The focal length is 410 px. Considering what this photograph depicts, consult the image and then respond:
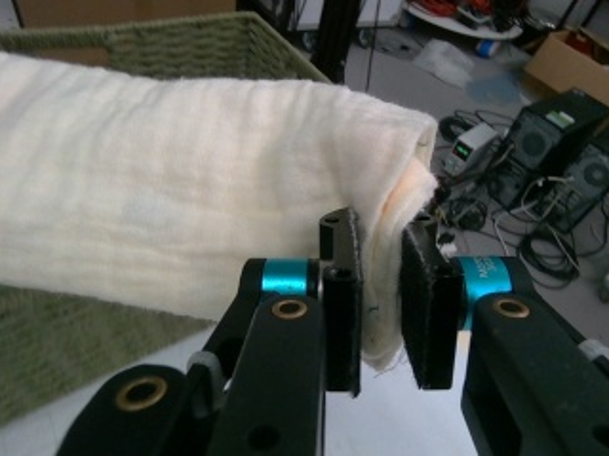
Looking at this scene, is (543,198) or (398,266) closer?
(398,266)

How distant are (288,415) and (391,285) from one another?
2.03 inches

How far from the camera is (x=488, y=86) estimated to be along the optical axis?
221.0cm

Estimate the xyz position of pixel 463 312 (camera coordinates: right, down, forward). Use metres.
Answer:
(0.030, 0.016, 0.076)

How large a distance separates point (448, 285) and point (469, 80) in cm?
245.4

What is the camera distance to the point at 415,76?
2.126m

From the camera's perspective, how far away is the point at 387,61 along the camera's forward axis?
7.112ft

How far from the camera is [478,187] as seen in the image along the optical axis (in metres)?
1.513

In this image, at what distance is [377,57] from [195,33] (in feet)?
6.479

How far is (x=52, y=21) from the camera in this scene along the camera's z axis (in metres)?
1.546

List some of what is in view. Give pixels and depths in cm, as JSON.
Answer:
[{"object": "towel", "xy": [147, 208], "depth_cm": 11.9}]

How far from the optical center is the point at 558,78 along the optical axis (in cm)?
210.2

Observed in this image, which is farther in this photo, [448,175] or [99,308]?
[448,175]

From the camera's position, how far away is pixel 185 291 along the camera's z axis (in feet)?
0.411

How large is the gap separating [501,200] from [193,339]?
1.464 meters

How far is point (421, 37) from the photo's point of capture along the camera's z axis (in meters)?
2.475

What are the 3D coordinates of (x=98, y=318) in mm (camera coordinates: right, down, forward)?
(-113, 50, 232)

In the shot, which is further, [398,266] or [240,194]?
[240,194]
